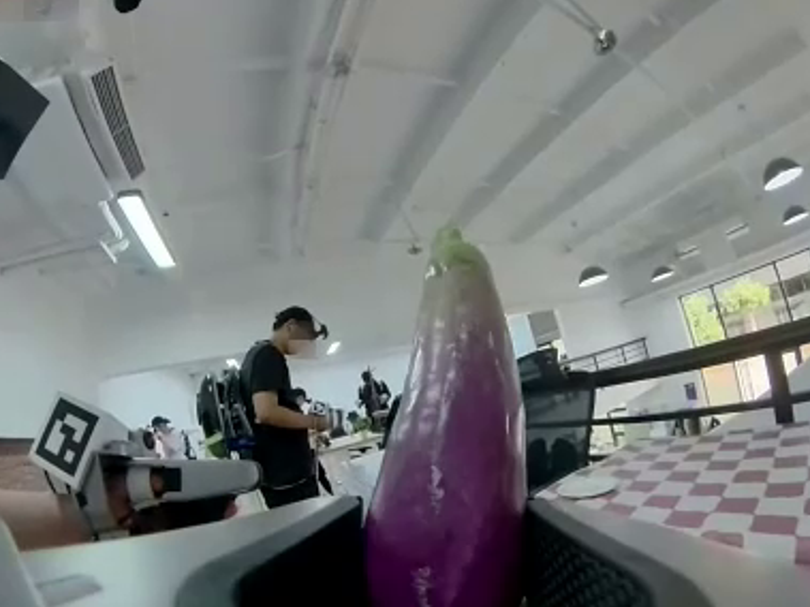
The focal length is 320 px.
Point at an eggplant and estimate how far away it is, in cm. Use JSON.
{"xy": [447, 473], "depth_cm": 7.9}
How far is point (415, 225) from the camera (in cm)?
453.2
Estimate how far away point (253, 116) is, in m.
2.127
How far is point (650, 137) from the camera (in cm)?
342.7
